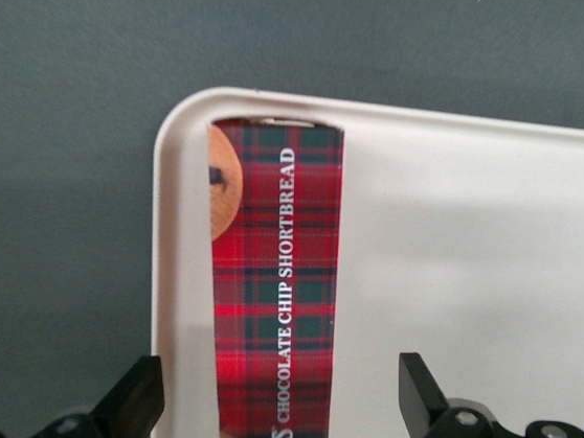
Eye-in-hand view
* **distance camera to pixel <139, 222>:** 0.194 meters
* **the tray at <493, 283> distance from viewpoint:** 0.208 meters
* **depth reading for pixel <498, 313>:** 0.212 meters
